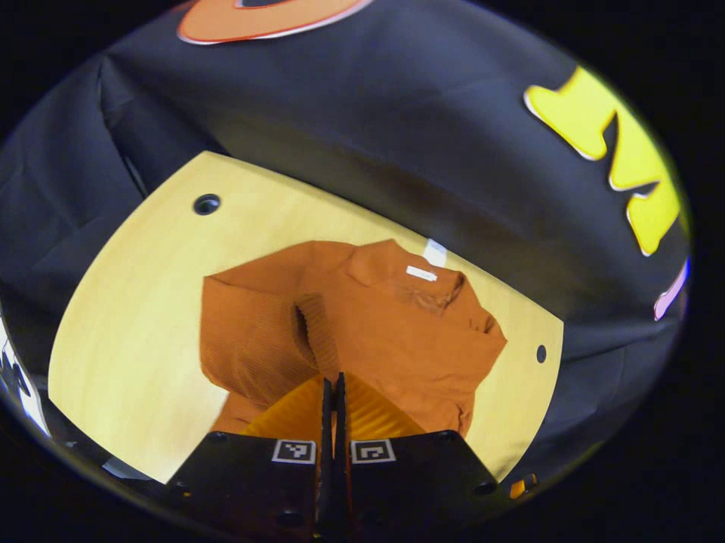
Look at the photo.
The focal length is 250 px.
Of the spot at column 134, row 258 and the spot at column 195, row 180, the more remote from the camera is the spot at column 195, row 180.
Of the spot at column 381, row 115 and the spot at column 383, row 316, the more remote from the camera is the spot at column 383, row 316.
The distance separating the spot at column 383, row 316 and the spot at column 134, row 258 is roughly 452 mm.
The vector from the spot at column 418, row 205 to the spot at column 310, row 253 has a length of 191 mm.
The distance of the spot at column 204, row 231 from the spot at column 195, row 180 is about 165 mm.
